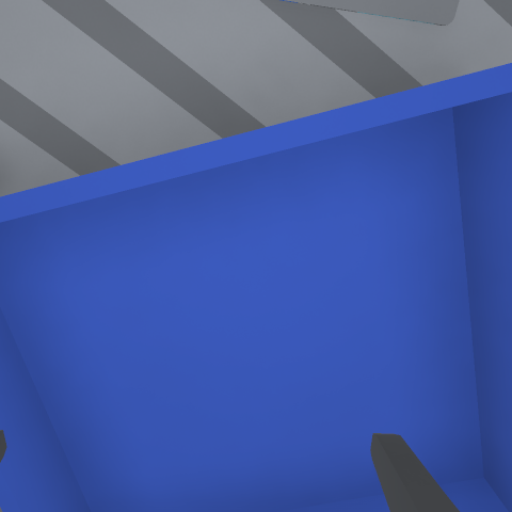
Query: How close are the fingertips to the tray near (262,313), distance-wise?
Result: Approx. 9.2cm.
Query: fingertips to pixel (160,430), forward component along the approach axis only?
Result: Approx. 8.6cm.
Query: Please estimate how far pixel (336,332) lies ahead of the gripper tips along its pointing axis.
Result: Approx. 8.7cm.
Query: To center the gripper on pixel (336,332), go left or right?
Result: Right.
Query: Does the end effector need a leftward or rightward shift to align with pixel (160,430)?
Result: Left.
